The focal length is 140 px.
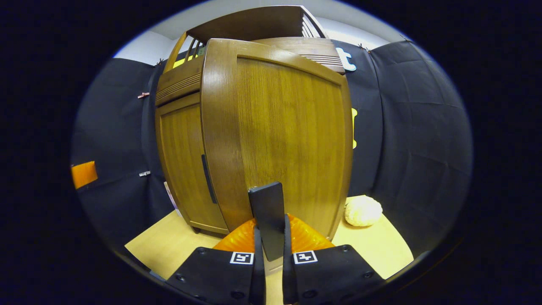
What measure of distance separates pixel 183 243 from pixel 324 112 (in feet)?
1.73

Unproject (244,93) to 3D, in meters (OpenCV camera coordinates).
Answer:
(-0.022, -0.055, 0.094)

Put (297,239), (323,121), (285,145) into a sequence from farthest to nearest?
(323,121)
(285,145)
(297,239)

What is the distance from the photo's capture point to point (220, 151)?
86 mm

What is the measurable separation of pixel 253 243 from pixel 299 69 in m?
0.19

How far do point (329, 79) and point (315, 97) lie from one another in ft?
0.17

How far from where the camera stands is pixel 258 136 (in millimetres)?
107

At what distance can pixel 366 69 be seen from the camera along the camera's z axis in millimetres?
478

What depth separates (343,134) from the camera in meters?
0.18

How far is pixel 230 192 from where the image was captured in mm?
93

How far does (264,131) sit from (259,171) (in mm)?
38

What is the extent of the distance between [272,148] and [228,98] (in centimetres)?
5.9

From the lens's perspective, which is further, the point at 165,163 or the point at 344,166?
the point at 165,163

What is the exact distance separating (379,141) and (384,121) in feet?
0.44

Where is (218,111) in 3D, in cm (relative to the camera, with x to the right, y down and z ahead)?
(-3.6, -3.4, 8.2)

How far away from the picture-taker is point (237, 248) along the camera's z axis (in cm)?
6.6

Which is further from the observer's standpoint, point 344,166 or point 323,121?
point 344,166

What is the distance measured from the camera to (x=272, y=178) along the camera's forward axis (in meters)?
0.12

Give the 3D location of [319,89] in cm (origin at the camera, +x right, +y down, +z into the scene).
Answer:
(5.9, -9.3, 14.2)

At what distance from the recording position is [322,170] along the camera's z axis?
16.2cm

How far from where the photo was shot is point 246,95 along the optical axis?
0.314 ft

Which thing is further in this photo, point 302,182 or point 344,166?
point 344,166

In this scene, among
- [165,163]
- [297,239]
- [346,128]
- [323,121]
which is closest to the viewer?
[297,239]
